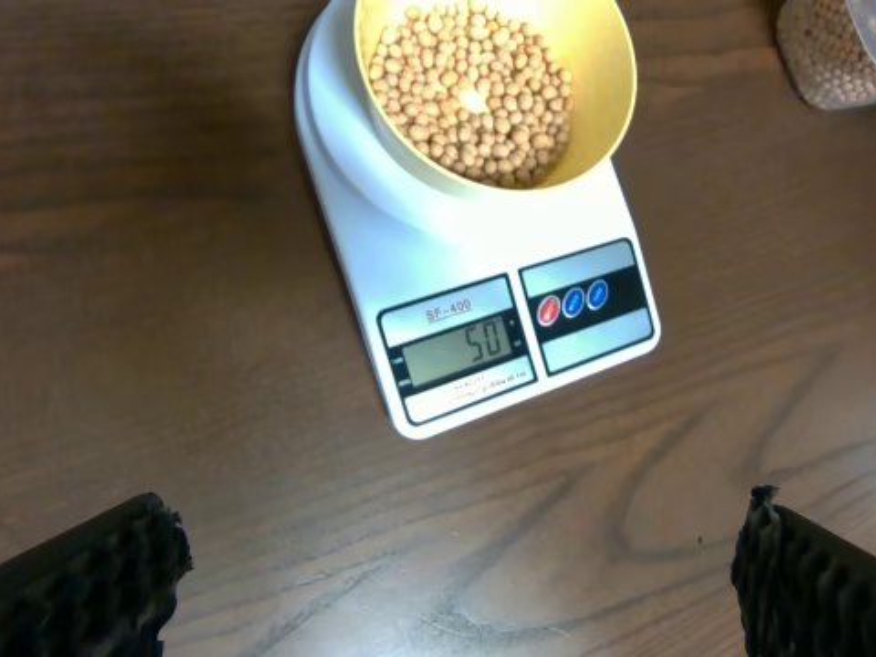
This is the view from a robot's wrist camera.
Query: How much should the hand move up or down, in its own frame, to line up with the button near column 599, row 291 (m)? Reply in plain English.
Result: The up/down offset of the button near column 599, row 291 from the tool axis, in the gripper frame, is 0.044 metres down.
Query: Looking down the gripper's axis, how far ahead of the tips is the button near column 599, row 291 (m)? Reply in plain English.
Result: The approach-axis offset between the TCP and the button near column 599, row 291 is 0.211 metres.
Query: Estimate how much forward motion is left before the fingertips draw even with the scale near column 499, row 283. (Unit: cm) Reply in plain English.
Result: Along the tool axis, the scale near column 499, row 283 sits beyond the tool tip by 19.5 centimetres.
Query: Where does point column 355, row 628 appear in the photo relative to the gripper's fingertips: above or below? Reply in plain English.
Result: In the photo, point column 355, row 628 is below the gripper's fingertips.
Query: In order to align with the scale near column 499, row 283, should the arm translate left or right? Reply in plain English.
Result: In the photo, the scale near column 499, row 283 is found to the right of the gripper.
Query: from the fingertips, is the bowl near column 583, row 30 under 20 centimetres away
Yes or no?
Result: no
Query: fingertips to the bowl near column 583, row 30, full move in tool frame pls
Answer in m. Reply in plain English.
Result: The hand-frame displacement from the fingertips to the bowl near column 583, row 30 is 0.054 metres right, 0.076 metres up and 0.230 metres forward.
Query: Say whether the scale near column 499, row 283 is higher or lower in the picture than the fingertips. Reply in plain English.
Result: The scale near column 499, row 283 is higher in the picture.
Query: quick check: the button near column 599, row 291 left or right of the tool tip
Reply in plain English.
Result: Relative to the end effector, the button near column 599, row 291 falls on the right.
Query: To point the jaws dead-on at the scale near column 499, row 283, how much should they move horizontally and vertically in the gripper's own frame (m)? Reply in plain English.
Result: The sideways and vertical offset from the gripper's axis to the scale near column 499, row 283 is 0.016 metres right and 0.034 metres down.
